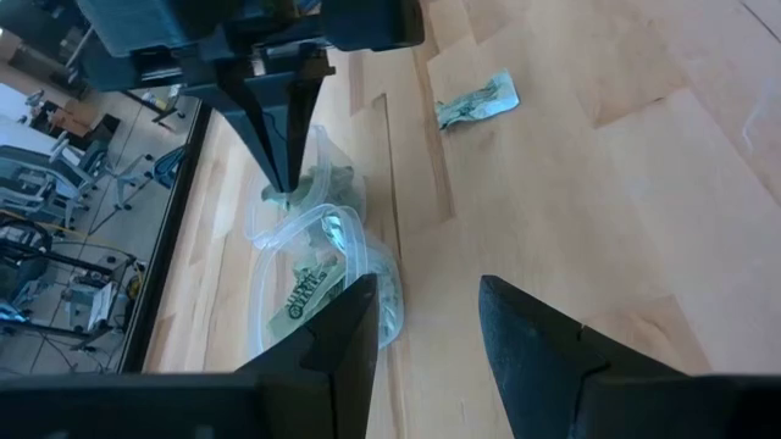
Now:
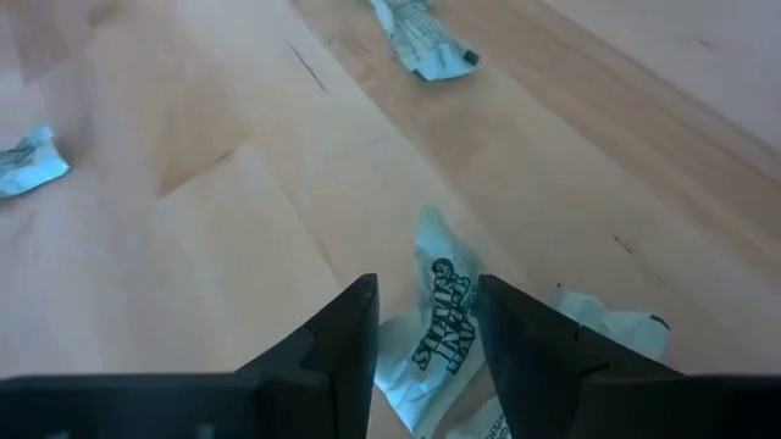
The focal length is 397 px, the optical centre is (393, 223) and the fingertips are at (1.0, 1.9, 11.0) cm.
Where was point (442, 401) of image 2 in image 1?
out of view
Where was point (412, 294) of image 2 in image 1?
out of view
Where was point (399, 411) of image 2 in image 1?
out of view
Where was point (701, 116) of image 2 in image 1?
out of view
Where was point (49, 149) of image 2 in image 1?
[509, 88]
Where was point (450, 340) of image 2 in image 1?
out of view
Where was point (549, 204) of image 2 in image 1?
out of view
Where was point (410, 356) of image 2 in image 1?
out of view
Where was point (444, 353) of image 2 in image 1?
out of view
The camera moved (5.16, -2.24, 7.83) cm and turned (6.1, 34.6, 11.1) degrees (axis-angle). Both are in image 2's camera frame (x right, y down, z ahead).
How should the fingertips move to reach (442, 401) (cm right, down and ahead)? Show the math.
Match in image 1: out of view, so can't triangulate
Depth ≈ 9.9 cm
Right of the camera = (x - centre x) × depth / focal length = (442 - 393) × 9.9 / 397 = 1.2 cm
Down from the camera = (y - centre y) × depth / focal length = (401 - 223) × 9.9 / 397 = 4.4 cm
Offset = (right, down, depth) - fingertips = (1.2, 4.4, 9.9) - (1.0, 1.9, 11.0) = (0.2, 2.5, -1.1) cm
Is that point where the fingertips would close? no
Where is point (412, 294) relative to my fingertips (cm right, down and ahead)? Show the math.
Match in image 1: out of view, so can't triangulate
Depth ≈ 11.6 cm
Right of the camera = (x - centre x) × depth / focal length = (412 - 393) × 11.6 / 397 = 0.6 cm
Down from the camera = (y - centre y) × depth / focal length = (294 - 223) × 11.6 / 397 = 2.1 cm
Offset = (right, down, depth) - fingertips = (0.6, 2.1, 11.6) - (1.0, 1.9, 11.0) = (-0.4, 0.2, 0.6) cm
Is that point where the fingertips would close? maybe
